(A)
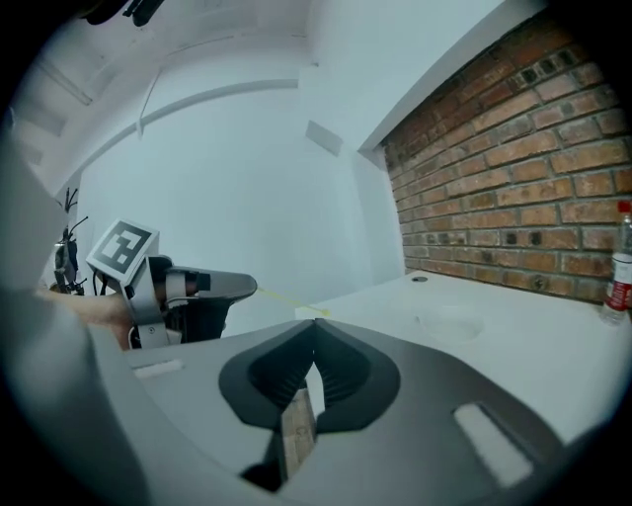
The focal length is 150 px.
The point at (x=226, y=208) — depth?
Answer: Roughly 711 mm.
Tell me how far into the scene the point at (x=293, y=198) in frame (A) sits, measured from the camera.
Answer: Roughly 776 mm.
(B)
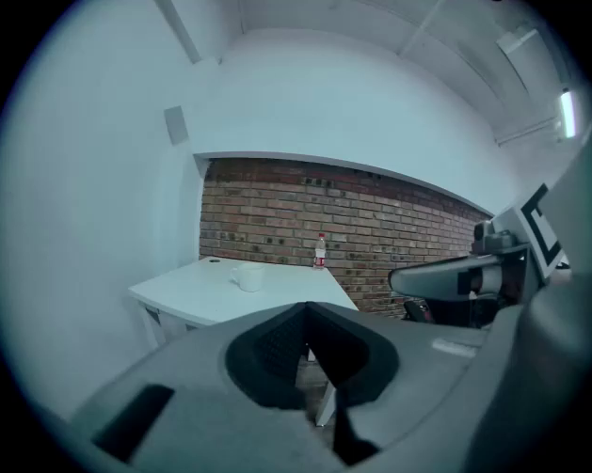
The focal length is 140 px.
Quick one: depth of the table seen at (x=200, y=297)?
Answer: Roughly 404 mm.
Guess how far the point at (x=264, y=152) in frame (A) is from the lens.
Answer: Roughly 738 mm.
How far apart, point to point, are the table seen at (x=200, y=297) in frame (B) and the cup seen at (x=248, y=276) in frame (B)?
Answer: Roughly 181 mm.
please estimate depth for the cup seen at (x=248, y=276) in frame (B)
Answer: Roughly 492 mm.
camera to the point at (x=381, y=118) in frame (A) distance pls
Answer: Roughly 451 mm.
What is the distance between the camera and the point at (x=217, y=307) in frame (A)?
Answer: Roughly 151 mm.
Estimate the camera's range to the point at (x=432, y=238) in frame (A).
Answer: Roughly 539 mm.
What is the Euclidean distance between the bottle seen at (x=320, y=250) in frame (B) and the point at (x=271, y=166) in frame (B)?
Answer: Roughly 628 mm.
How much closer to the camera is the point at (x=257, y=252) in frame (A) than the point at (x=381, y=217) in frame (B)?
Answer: 169 mm.
